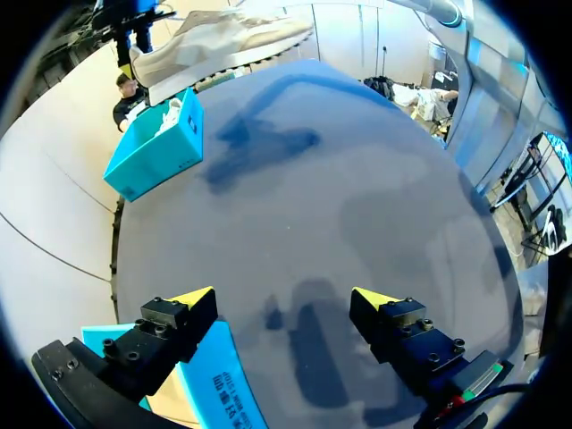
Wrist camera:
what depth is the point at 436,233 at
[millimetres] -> 275 millimetres
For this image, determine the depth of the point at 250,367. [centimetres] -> 23.1 centimetres
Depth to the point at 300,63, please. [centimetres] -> 77.5 centimetres
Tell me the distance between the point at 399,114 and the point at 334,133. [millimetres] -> 260 millimetres
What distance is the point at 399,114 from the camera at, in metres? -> 0.445 metres
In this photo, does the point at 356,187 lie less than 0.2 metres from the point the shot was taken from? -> no
